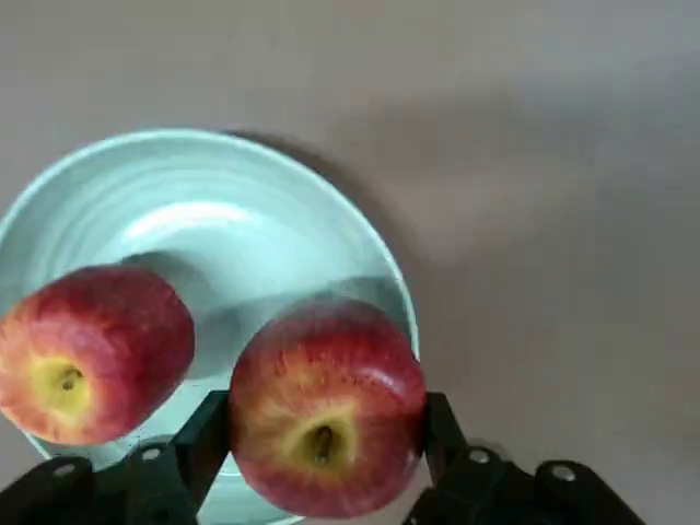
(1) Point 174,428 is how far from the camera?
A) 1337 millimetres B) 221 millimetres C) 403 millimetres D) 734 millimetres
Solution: B
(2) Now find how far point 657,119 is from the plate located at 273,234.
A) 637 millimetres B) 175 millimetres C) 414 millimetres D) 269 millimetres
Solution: B
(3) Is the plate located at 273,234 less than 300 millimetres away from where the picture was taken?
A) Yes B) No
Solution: A
